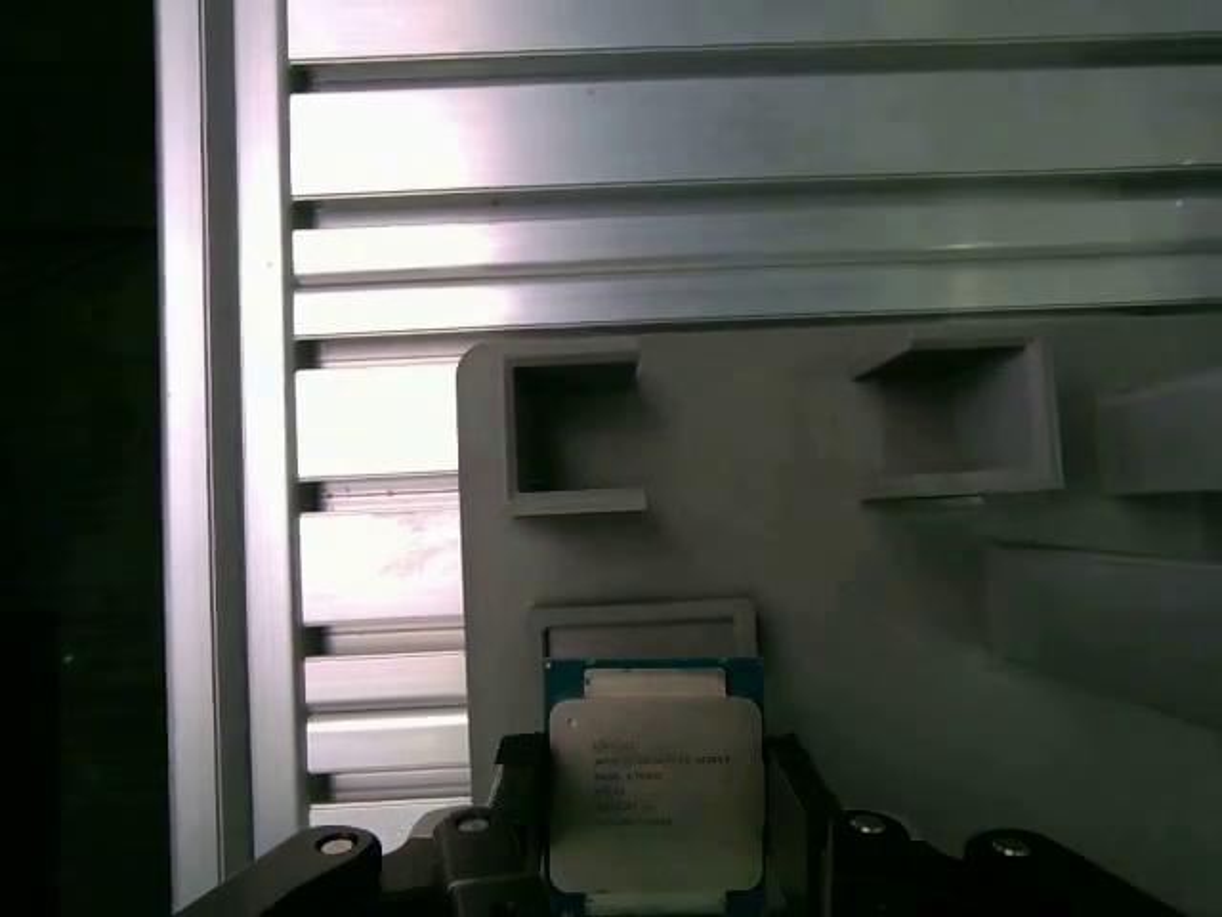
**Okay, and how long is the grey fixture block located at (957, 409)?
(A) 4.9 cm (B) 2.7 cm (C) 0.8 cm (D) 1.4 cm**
A

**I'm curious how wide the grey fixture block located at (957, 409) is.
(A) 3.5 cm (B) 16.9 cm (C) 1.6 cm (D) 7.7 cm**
A

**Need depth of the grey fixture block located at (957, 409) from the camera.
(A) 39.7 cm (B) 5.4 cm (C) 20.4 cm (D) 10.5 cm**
C

